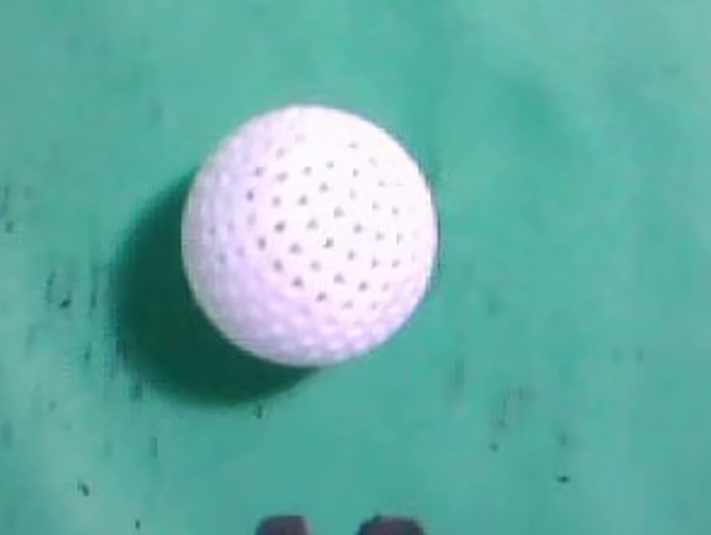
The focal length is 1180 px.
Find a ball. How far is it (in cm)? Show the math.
Pixel: (310, 236)
Endpoints: (310, 105), (310, 366)
Apparent size = 366 − 105 = 261 px
Actual size ≈ 4.0 cm
Depth = focal length × actual size / apparent size = 1180 × 4.0 / 261 = 18.1 cm
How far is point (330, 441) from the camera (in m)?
0.212
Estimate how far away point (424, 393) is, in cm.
21.2
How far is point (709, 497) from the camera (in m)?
0.214
